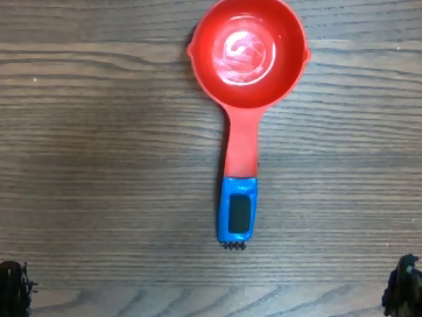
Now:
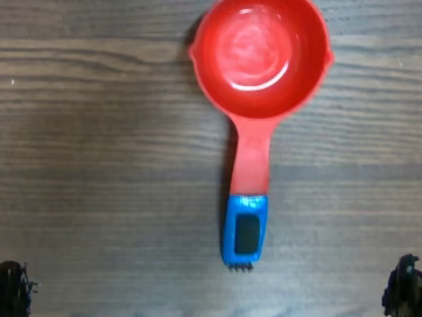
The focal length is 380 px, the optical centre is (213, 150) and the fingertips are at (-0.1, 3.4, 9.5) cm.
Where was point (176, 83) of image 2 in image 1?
[177, 80]
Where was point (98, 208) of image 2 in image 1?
[107, 191]
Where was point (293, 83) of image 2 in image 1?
[277, 78]
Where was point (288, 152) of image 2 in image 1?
[276, 141]
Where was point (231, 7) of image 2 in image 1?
[222, 14]
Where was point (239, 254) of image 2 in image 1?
[233, 233]
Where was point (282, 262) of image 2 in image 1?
[272, 243]
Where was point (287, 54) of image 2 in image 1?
[271, 54]
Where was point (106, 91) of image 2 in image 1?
[116, 88]
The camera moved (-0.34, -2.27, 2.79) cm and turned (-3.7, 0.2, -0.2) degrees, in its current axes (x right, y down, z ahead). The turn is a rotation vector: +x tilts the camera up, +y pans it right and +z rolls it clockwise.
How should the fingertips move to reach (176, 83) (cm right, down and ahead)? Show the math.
In image 1: (177, 80)
Lens distortion: small
With the camera's turn undone = (177, 80) rotated by (3.7, -0.2, 0.2) degrees = (175, 54)
Disparity in y = 54 - 83 = -29 px
Pixels from centre = 54 - 150 = -96 px
Depth = (focal length × move down - pixels from centre × move ahead) / disparity = (380 × (-2.27) - (-96) × 2.79) / (-29) = (-862.6 - (-267.84)) / (-29) = -594.76 / (-29) = 20.5 cm
Right of the camera = (x - centre x) × depth / focal length = (176 - 213) × 20.5 / 380 = -2.0 cm
Down from the camera = (y - centre y) × depth / focal length = (83 - 150) × 20.5 / 380 = -3.6 cm
Offset = (right, down, depth) - fingertips = (-2.0, -3.6, 20.5) - (-0.1, 3.4, 9.5) = (-1.9, -7.0, 11.0) cm
Between the fingers? no
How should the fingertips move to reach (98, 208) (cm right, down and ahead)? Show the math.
In image 1: (107, 191)
Lens distortion: small
With the camera's turn undone = (107, 191) rotated by (3.7, -0.2, 0.2) degrees = (106, 166)
Disparity in y = 166 - 208 = -42 px
Pixels from centre = 166 - 150 = 16 px
Depth = (focal length × move down - pixels from centre × move ahead) / disparity = (380 × (-2.27) - 16 × 2.79) / (-42) = (-862.6 - 44.64) / (-42) = -907.24 / (-42) = 21.6 cm
Right of the camera = (x - centre x) × depth / focal length = (98 - 213) × 21.6 / 380 = -6.5 cm
Down from the camera = (y - centre y) × depth / focal length = (208 - 150) × 21.6 / 380 = 3.3 cm
Offset = (right, down, depth) - fingertips = (-6.5, 3.3, 21.6) - (-0.1, 3.4, 9.5) = (-6.4, -0.1, 12.1) cm
Between the fingers? no
